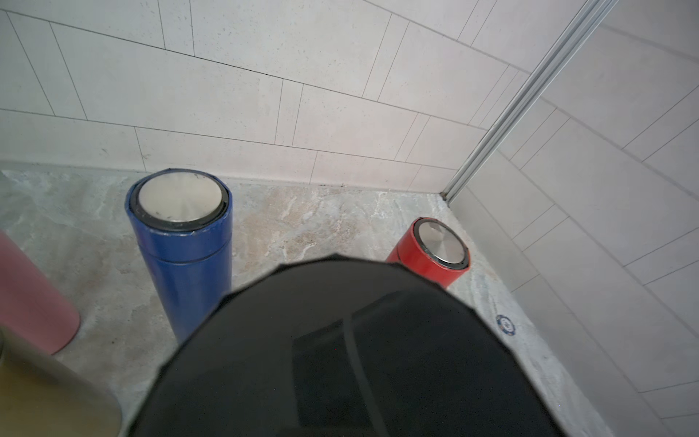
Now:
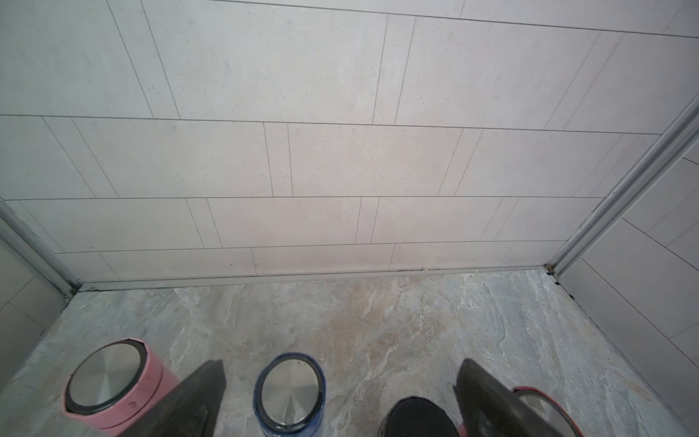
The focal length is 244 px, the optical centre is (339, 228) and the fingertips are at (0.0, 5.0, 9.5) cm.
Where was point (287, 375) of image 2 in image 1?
[182, 185]
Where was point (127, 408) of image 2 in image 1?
out of view
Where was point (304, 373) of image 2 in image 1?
[204, 186]
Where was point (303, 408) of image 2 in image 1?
[199, 211]
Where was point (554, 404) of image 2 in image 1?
[449, 231]
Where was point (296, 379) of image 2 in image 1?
[192, 189]
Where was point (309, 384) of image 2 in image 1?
[211, 195]
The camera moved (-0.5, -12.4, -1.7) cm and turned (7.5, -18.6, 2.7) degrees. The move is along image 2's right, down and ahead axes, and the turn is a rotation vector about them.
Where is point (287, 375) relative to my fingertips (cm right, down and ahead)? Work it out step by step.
In image 1: (182, 185)
Lens distortion: small, but non-square pixels can throw off triangulation
Depth ≈ 21.8 cm
Right of the camera ≈ -4.6 cm
Down from the camera ≈ 12.2 cm
Offset = (right, down, depth) − fingertips = (-4.6, 12.2, 21.8) − (0.0, 5.0, 9.5) = (-4.6, 7.2, 12.3) cm
Between the fingers? no
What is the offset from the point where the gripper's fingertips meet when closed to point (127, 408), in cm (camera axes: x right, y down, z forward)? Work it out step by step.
In image 1: out of view, so can't triangulate
Depth ≈ 21.7 cm
Right of the camera ≈ -18.9 cm
Down from the camera ≈ 15.0 cm
Offset = (right, down, depth) − fingertips = (-18.9, 15.0, 21.7) − (0.0, 5.0, 9.5) = (-18.9, 10.0, 12.2) cm
Between the fingers? no
